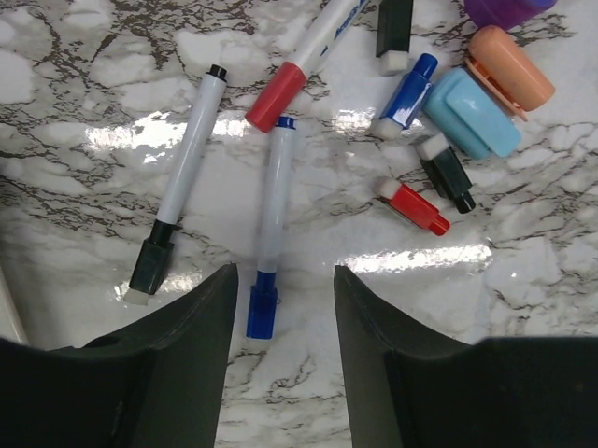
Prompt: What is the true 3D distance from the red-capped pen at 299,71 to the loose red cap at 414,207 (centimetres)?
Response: 7.9

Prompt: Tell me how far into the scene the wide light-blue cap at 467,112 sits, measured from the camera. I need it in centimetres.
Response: 15.9

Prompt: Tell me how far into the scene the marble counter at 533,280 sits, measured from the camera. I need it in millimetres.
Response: 201

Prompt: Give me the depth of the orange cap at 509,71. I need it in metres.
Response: 0.155

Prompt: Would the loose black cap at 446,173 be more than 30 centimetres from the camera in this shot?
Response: no

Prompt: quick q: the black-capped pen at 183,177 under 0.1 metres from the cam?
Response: no

